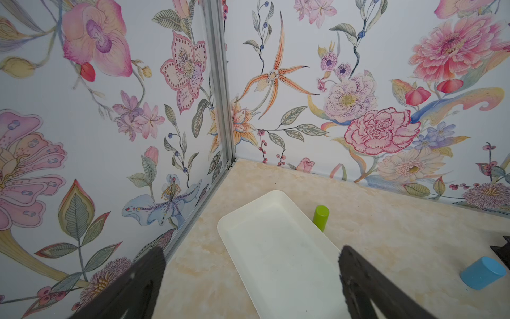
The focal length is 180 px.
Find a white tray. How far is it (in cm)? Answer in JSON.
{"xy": [284, 256], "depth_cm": 38.0}
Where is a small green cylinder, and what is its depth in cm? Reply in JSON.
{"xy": [321, 215], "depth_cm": 39.2}
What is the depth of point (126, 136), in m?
0.31
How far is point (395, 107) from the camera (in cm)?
43.1
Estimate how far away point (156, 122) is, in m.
0.36
